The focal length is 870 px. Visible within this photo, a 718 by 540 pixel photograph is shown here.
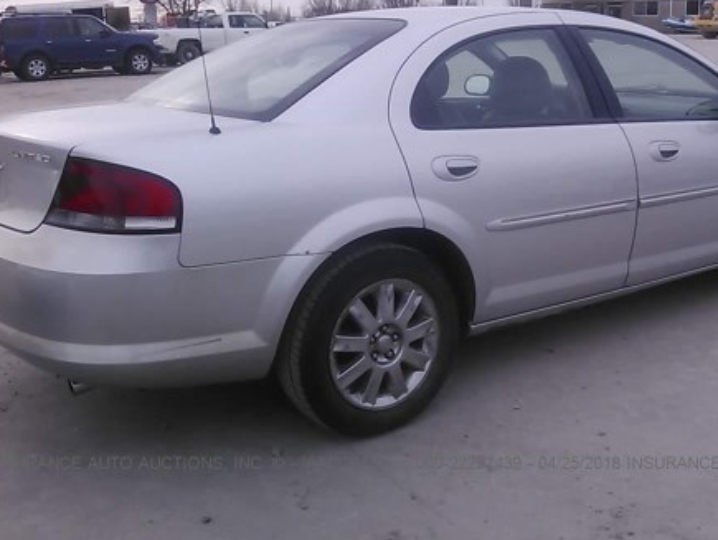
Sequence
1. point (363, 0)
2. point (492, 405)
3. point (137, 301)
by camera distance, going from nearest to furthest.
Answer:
point (137, 301) → point (492, 405) → point (363, 0)

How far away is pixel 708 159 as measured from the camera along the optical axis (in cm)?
401

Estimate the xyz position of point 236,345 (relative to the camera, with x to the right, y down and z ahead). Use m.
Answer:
(-0.40, 0.25, 2.88)

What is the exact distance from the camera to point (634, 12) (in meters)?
60.9

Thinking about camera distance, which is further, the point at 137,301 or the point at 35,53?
the point at 35,53

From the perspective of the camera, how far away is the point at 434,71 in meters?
3.33

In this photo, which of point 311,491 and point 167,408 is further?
point 167,408

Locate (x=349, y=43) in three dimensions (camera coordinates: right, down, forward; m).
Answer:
(-0.04, -0.89, 3.44)

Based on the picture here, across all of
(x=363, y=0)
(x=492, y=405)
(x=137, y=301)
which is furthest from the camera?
(x=363, y=0)

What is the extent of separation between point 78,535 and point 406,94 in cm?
187

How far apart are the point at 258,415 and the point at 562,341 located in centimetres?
155

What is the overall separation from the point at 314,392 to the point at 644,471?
46.3 inches

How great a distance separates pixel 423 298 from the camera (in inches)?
127

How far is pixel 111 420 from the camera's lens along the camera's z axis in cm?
348

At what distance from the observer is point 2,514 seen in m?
2.86

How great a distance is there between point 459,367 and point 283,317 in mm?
1223

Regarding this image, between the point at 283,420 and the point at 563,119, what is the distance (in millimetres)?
1695

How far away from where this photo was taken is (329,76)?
3.20 metres

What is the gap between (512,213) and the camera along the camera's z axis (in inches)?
133

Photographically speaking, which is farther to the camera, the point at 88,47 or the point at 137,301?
the point at 88,47

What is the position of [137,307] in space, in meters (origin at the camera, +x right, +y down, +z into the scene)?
(-0.68, 0.12, 2.71)

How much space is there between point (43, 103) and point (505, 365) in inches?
592

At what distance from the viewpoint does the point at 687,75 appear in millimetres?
4169
